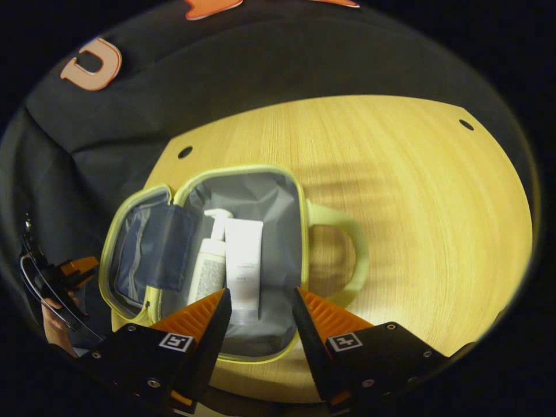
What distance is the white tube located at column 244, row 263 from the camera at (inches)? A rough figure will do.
9 inches.

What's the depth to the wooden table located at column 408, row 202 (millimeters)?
256 millimeters.

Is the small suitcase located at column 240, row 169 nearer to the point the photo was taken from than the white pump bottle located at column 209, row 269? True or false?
False.

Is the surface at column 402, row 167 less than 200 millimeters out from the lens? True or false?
False.

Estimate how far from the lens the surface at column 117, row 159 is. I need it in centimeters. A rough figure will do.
46 centimeters.

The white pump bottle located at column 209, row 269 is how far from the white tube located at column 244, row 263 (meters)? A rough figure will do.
0.05 meters.

